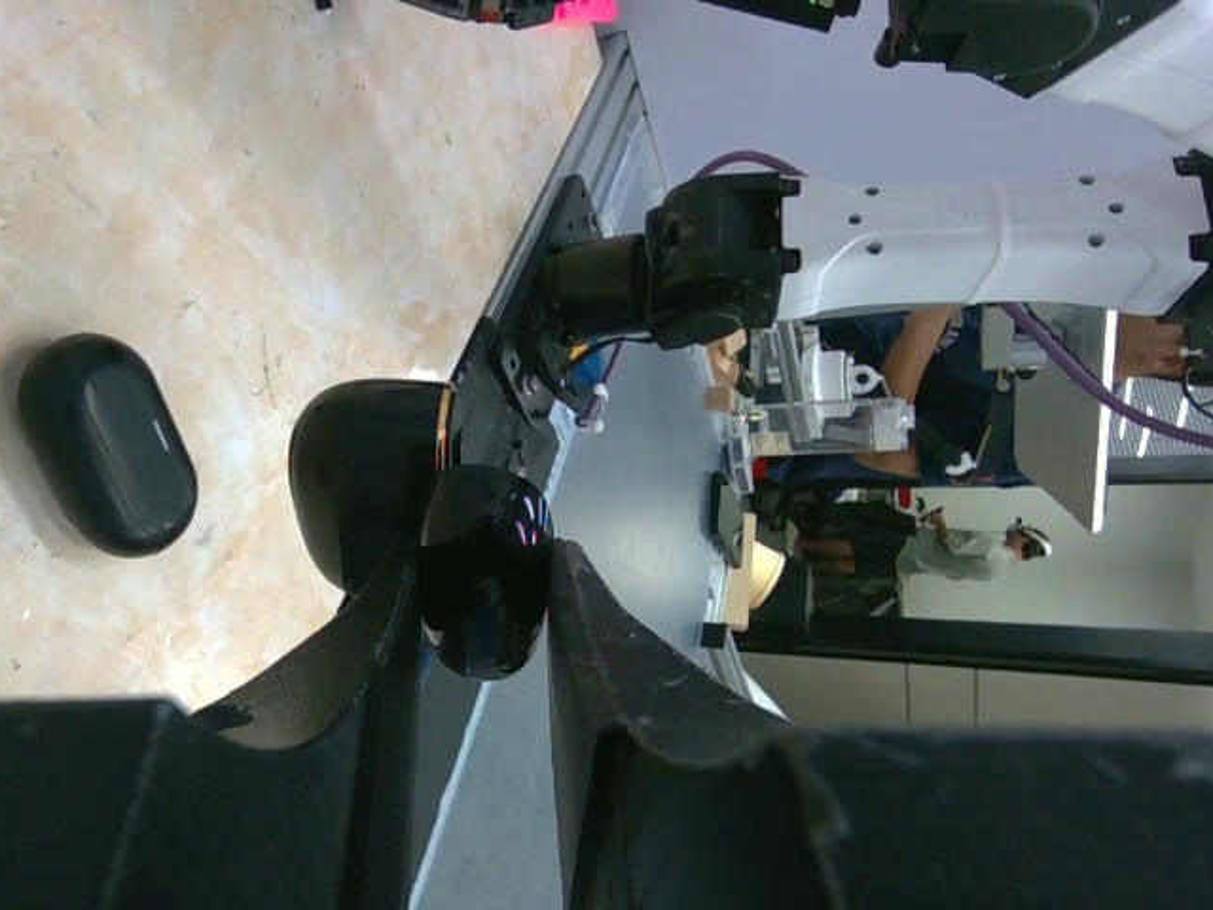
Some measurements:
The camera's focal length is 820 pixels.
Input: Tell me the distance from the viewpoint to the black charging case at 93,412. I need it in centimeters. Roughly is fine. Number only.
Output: 22
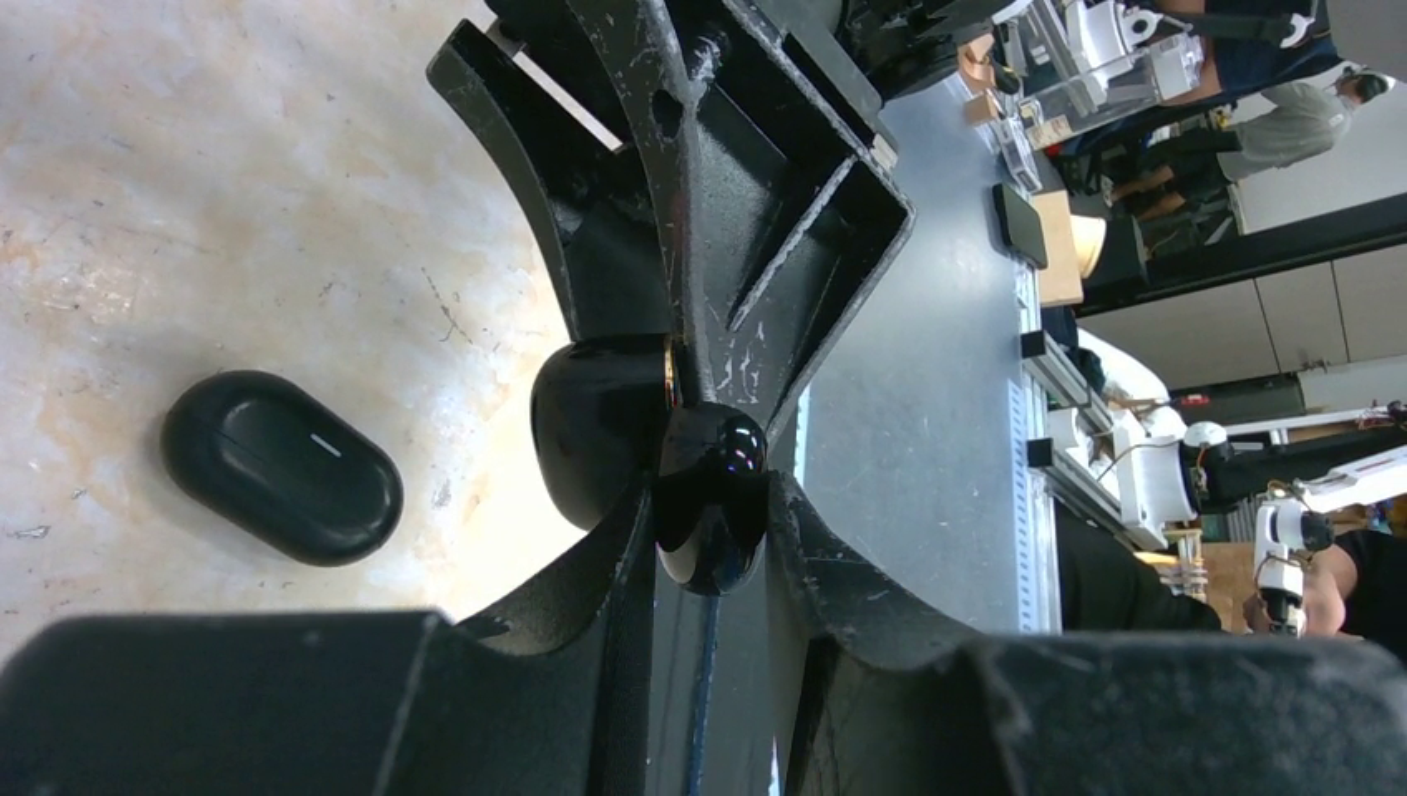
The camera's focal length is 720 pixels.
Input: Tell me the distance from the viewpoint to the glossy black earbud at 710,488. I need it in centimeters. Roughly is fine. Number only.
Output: 13
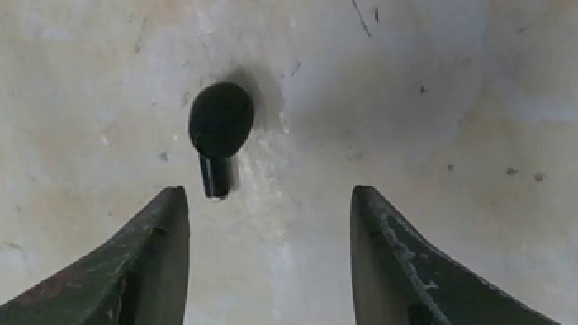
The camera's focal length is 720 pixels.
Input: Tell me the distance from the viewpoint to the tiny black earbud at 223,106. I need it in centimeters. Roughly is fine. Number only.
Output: 17
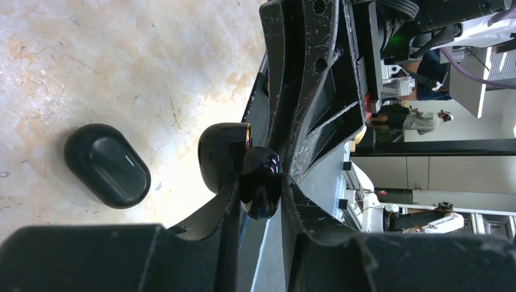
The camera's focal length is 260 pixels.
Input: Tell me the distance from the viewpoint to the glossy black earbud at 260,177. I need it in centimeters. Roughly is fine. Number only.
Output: 13
